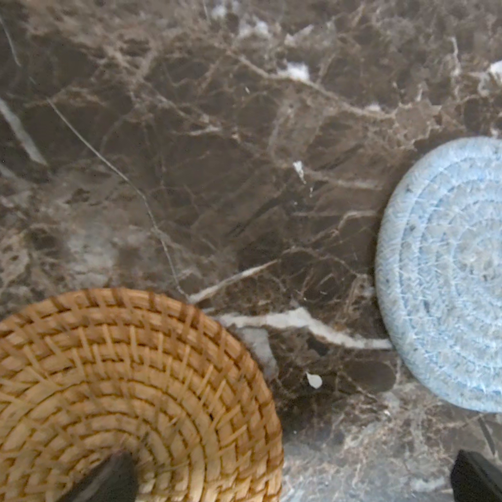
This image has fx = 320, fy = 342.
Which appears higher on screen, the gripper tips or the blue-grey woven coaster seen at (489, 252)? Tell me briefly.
The blue-grey woven coaster seen at (489, 252) is higher in the photo.
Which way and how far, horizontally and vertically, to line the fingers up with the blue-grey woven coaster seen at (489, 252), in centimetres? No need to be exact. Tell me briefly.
Move 8 centimeters to the right and 4 centimeters up.
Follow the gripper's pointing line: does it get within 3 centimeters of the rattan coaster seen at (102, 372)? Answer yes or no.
No.
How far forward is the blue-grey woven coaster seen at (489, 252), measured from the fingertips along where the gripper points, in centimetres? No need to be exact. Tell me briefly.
6 centimeters.
